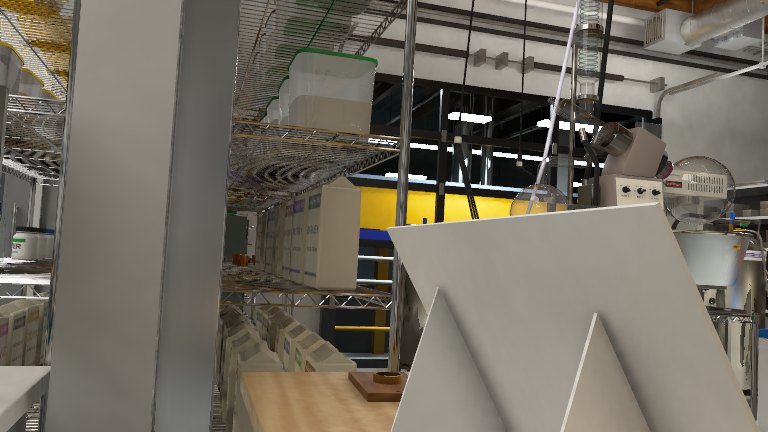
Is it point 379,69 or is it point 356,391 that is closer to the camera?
point 356,391

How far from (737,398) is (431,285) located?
0.361 m

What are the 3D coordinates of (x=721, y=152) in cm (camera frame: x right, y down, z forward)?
(398.0, -74.9, 750.7)

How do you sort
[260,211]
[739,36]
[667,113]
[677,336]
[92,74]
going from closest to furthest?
[677,336]
[92,74]
[260,211]
[739,36]
[667,113]

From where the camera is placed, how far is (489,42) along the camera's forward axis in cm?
668.8

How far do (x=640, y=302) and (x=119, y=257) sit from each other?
0.876 m

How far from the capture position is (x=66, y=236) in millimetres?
991

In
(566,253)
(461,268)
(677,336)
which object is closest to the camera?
(677,336)

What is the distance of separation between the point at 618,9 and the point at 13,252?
6758mm

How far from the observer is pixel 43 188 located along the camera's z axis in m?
3.780

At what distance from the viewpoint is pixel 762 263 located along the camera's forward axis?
5268 millimetres

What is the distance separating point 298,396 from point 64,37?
1500mm

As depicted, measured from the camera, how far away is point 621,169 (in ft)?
9.569

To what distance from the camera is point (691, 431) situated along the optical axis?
0.349 metres

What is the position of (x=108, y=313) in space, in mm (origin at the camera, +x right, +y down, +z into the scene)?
(-434, 154, 1004)

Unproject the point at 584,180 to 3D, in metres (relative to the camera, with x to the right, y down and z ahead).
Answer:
(0.955, -0.169, 3.032)

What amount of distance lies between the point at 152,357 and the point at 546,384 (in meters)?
0.728

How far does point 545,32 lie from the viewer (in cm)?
668.8

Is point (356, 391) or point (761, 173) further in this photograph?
point (761, 173)

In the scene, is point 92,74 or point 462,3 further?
point 462,3

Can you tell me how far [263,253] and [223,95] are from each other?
1.502 m

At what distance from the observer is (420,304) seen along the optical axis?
5677 millimetres

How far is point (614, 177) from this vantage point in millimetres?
2877
